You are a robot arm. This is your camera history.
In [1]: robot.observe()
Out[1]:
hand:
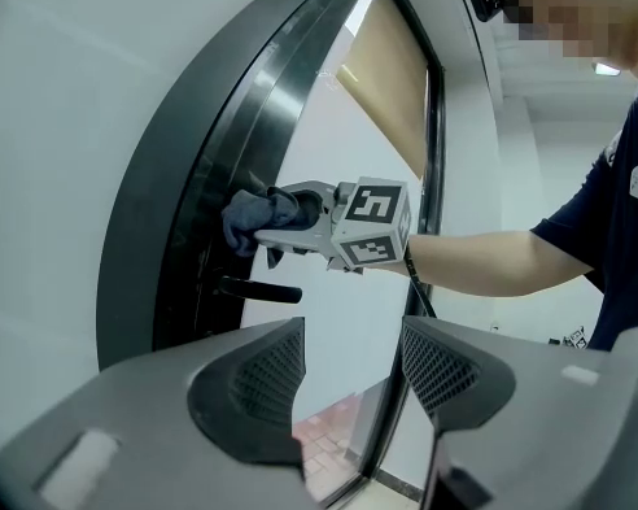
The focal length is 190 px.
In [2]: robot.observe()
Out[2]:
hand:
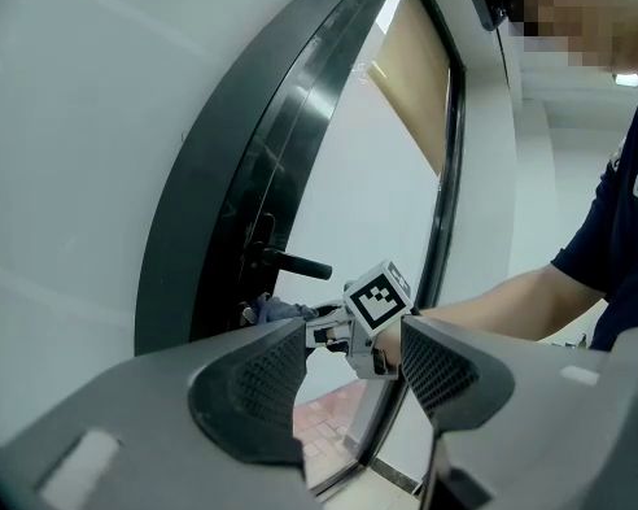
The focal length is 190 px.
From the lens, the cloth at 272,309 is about 293 mm away.
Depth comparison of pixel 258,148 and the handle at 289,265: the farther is the handle at 289,265.
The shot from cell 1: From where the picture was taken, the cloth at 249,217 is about 226 mm away.
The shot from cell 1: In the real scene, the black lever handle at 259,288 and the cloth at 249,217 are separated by 91 mm, point to point.
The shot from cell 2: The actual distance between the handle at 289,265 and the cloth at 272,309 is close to 77 mm.
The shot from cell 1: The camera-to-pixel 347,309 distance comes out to 486 mm.
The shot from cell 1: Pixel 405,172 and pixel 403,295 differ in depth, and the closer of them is pixel 405,172.
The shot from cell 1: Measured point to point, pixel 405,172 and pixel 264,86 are 565 mm apart.
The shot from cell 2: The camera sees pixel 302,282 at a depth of 371 mm.
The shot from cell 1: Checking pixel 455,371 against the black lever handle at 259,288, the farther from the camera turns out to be the black lever handle at 259,288.
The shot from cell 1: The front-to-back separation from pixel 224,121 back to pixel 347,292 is 280 mm.
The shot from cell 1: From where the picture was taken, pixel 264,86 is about 216 mm away.
